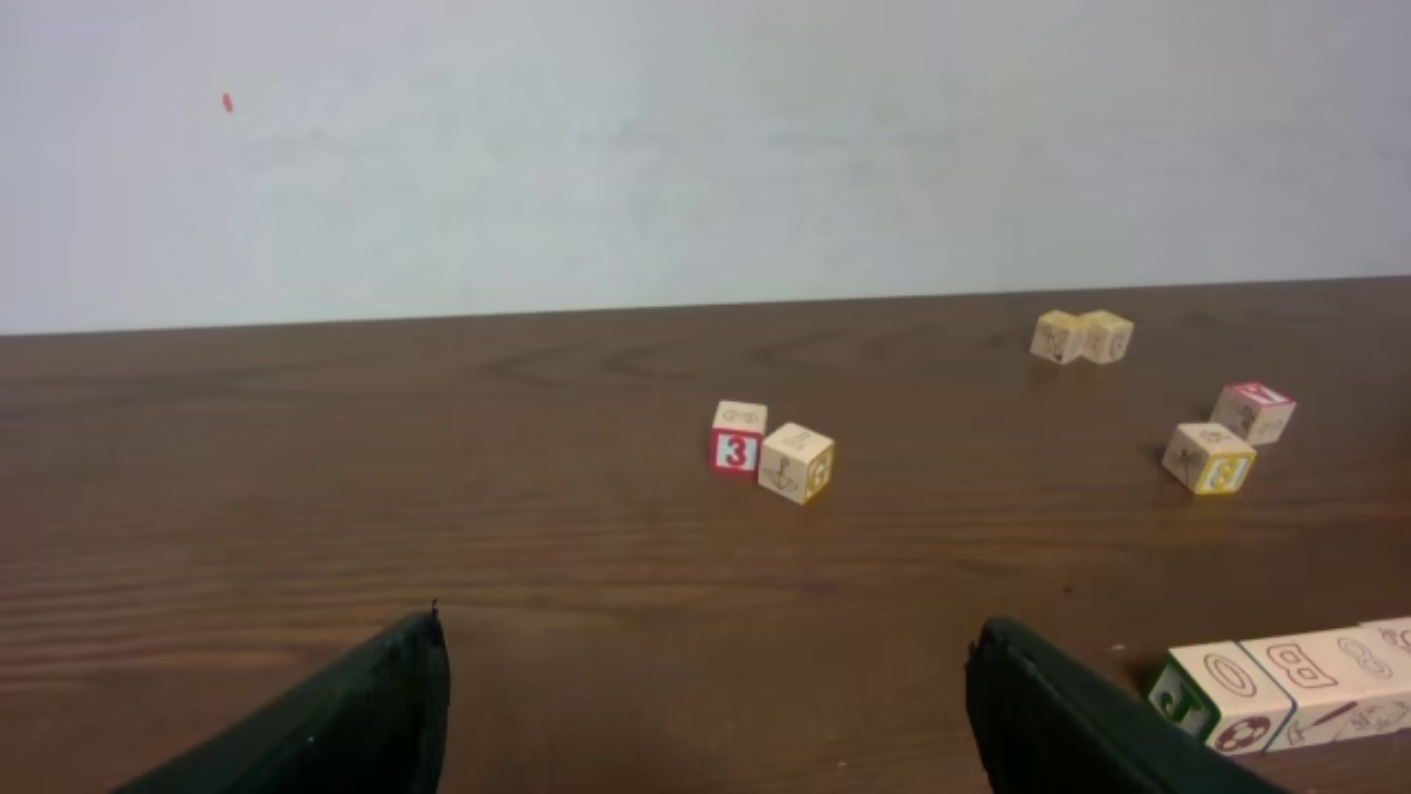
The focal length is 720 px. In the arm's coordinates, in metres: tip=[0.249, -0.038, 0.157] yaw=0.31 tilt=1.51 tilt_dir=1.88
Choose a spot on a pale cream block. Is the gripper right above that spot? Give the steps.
Pale cream block: at (1218, 695)
Going straight down, the gripper lands: below the image
Gap right in the image ~ 0.193 m
Gap up in the image ~ 0.107 m
Image right, in the arm's axes = (cos(yaw), sin(yaw)) = (cos(0.31), sin(0.31)) = (0.952, 0.305)
Image up, in the arm's axes = (-sin(yaw), cos(yaw)) = (-0.305, 0.952)
Move = gap right * image right + gap up * image up = 0.193 * (0.952, 0.305) + 0.107 * (-0.305, 0.952) = (0.151, 0.161) m
Target = tip + move = (0.249, -0.038) + (0.151, 0.161) = (0.400, 0.123) m
Distance to move = sqrt(0.151**2 + 0.161**2) = 0.221 m
Lined up (within 0.02 m)? 0.221 >= 0.02, so no
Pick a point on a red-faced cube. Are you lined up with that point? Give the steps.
Red-faced cube: at (741, 420)
Going straight down, the gripper lands: below the image
Gap right in the image ~ 0.023 m
Gap up in the image ~ 0.285 m
Image right, in the arm's axes = (cos(yaw), sin(yaw)) = (cos(0.31), sin(0.31)) = (0.952, 0.305)
Image up, in the arm's axes = (-sin(yaw), cos(yaw)) = (-0.305, 0.952)
Move = gap right * image right + gap up * image up = 0.023 * (0.952, 0.305) + 0.285 * (-0.305, 0.952) = (-0.065, 0.278) m
Target = tip + move = (0.249, -0.038) + (-0.065, 0.278) = (0.184, 0.240) m
Distance to move = sqrt((-0.065)**2 + 0.278**2) = 0.285 m
Lined up (within 0.02 m)? 0.285 >= 0.02, so no
